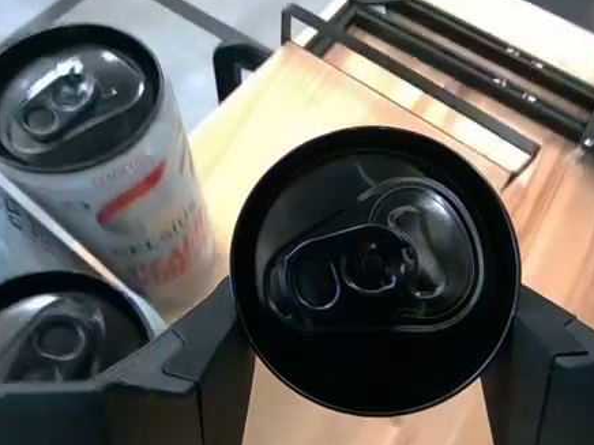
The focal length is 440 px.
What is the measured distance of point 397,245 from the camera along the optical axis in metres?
0.09

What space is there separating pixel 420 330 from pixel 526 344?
0.02 meters

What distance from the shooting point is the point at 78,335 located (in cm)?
10.0

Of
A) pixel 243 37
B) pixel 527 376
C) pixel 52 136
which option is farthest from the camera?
pixel 243 37

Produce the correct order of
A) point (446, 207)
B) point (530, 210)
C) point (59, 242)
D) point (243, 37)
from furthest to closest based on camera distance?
point (243, 37), point (530, 210), point (59, 242), point (446, 207)

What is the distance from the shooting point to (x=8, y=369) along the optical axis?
0.10 m

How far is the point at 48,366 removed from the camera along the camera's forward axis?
0.316ft

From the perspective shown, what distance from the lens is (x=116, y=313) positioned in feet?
0.34

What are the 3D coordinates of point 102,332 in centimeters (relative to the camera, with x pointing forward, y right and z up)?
(10.1, -4.4, -2.5)

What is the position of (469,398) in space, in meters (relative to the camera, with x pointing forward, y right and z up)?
(0.081, 0.032, -0.033)

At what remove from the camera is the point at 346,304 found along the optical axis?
8.7 cm

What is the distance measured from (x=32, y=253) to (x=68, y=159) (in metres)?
0.03

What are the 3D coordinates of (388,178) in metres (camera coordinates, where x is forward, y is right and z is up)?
(0.091, 0.019, 0.009)

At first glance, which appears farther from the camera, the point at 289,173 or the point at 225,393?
the point at 289,173

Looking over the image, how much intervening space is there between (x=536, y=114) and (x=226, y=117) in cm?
38.7

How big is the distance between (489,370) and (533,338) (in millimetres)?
13

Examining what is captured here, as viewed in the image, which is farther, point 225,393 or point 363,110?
point 363,110

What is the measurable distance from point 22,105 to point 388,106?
0.26 metres

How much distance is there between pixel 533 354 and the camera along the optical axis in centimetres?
6.6

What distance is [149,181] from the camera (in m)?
0.14

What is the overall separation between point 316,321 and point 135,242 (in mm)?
95

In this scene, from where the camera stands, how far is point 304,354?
0.09 m

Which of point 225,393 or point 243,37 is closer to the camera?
point 225,393
